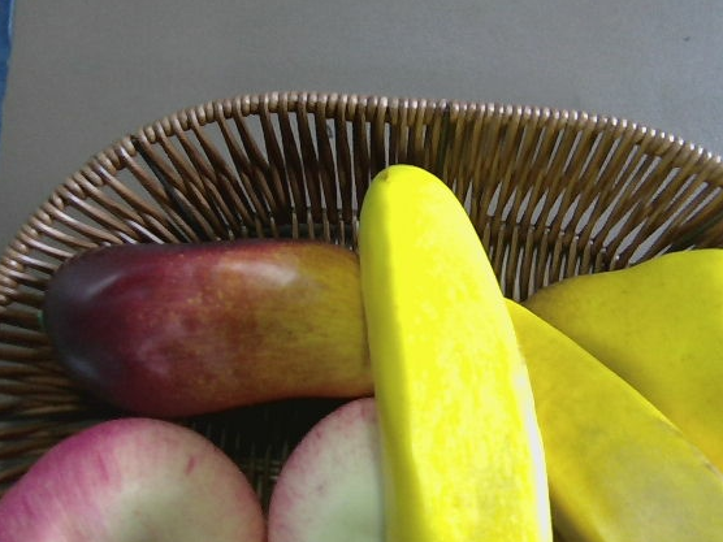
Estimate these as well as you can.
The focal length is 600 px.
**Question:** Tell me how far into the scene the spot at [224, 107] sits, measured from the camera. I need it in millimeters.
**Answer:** about 205 mm

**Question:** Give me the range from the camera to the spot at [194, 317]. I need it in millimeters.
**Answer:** about 183 mm

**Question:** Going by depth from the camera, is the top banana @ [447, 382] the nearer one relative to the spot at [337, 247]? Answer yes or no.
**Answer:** yes

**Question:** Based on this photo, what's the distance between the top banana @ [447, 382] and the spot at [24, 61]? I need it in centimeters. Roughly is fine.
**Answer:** about 23 cm

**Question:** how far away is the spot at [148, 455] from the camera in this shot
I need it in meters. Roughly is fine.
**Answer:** about 0.17 m

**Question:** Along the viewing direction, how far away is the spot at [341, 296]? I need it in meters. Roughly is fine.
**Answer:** about 0.19 m

